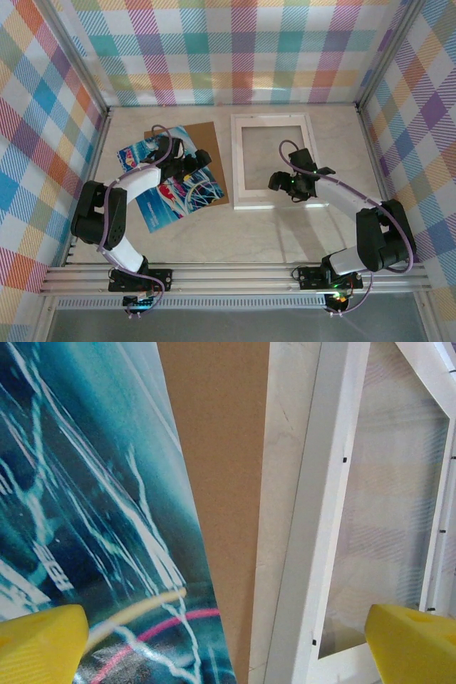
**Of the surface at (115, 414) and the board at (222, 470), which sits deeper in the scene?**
board at (222, 470)

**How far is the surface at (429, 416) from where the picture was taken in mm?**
403

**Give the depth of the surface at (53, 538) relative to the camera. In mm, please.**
120

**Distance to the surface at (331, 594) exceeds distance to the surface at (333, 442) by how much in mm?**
62

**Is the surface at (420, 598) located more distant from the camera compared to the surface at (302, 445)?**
yep

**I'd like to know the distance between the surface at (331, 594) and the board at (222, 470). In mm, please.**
180

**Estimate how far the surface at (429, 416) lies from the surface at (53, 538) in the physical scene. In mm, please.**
493

